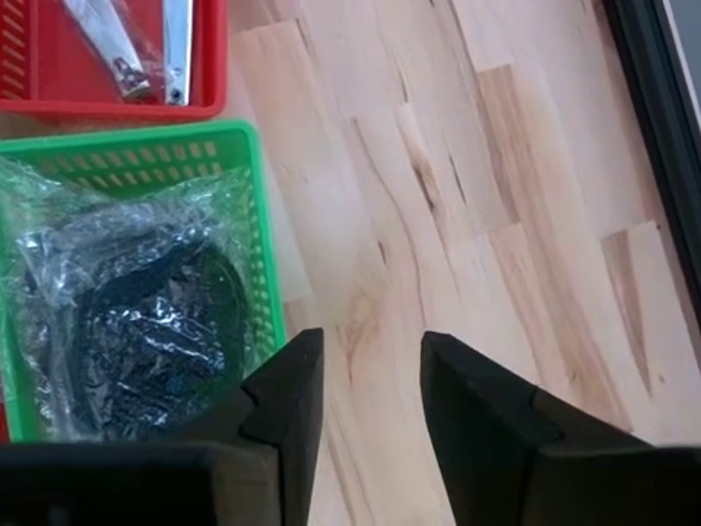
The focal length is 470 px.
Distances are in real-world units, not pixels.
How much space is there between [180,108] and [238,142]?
1.07 inches

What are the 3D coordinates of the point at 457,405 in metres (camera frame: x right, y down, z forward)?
(0.018, 0.025, 0.083)

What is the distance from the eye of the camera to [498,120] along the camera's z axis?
0.29 m

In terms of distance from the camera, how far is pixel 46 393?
184 millimetres

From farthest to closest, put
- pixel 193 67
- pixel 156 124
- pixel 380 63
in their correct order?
pixel 380 63 → pixel 193 67 → pixel 156 124

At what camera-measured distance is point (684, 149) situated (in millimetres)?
292

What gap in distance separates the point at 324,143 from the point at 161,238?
0.11 meters

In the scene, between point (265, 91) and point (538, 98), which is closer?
point (265, 91)

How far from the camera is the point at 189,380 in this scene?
21.1 centimetres

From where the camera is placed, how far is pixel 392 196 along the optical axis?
10.72 inches

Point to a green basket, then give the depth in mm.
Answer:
(259, 216), 202 mm

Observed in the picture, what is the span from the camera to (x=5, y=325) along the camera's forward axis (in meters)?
0.18

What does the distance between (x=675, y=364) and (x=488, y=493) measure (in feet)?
0.99

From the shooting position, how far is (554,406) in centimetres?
7.0

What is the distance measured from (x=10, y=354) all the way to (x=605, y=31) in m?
0.36

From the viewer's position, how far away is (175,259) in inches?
7.69

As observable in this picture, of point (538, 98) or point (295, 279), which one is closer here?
point (295, 279)

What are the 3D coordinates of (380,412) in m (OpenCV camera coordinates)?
(0.017, 0.085, 0.269)
